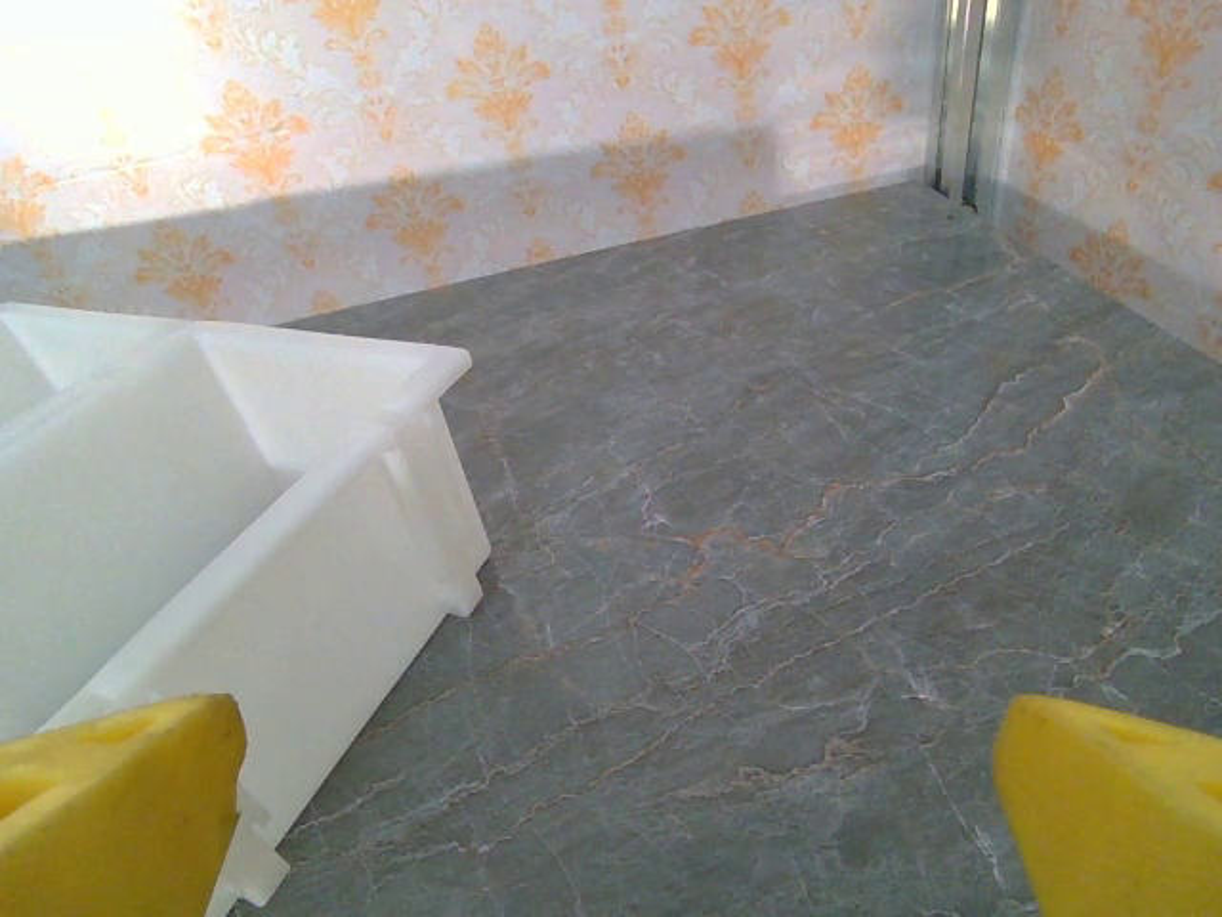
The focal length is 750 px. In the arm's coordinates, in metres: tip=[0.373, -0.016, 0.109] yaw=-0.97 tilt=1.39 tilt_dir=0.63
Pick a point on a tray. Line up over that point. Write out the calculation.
Tray: pixel (363, 575)
Spot straight below the gripper: below the image
Gap right in the image ≈ -0.078 m
Gap up in the image ≈ 0.085 m
Image right, in the arm's axes = (cos(yaw), sin(yaw)) = (cos(-0.97), sin(-0.97)) = (0.565, -0.825)
Image up, in the arm's axes = (-sin(yaw), cos(yaw)) = (0.825, 0.565)
Move = gap right · image right + gap up · image up = -0.078 · (0.565, -0.825) + 0.085 · (0.825, 0.565) = (0.026, 0.112) m
Goal = tip + move = (0.373, -0.016) + (0.026, 0.112) = (0.399, 0.096) m
Distance to move = √(0.026² + 0.112²) = 0.115 m
Already lined up (within 0.02 m)? 0.115 ≥ 0.02, so no
